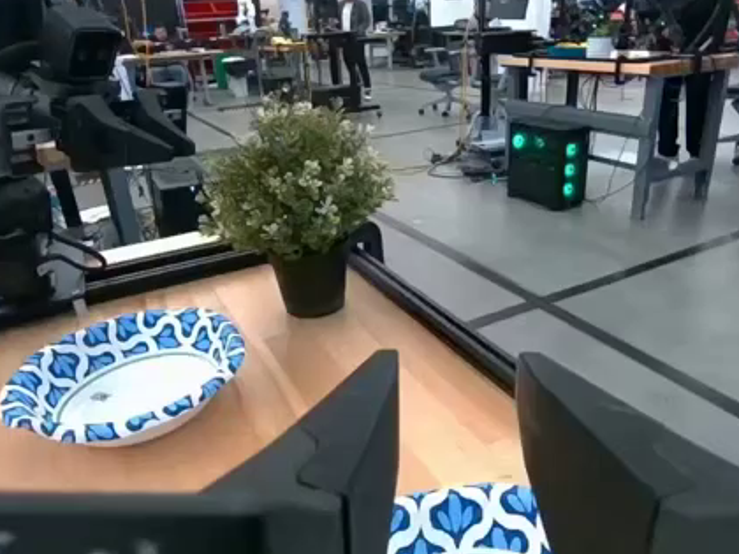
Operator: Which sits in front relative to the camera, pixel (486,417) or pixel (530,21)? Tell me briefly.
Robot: From the camera's viewpoint, the closer of pixel (486,417) and pixel (530,21) is pixel (486,417).
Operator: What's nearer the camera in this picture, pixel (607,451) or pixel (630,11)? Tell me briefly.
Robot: Of pixel (607,451) and pixel (630,11), the camera is closer to pixel (607,451).
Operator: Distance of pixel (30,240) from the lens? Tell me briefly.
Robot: Pixel (30,240) has a depth from the camera of 0.64 m.
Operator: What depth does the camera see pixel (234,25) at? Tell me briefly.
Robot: In this image, the depth of pixel (234,25) is roughly 5.14 m.
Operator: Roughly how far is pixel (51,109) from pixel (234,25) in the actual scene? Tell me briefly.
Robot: Between pixel (51,109) and pixel (234,25), the distance is 5.21 m.
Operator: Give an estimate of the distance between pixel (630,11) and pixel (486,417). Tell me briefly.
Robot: Pixel (630,11) and pixel (486,417) are 3.64 m apart.
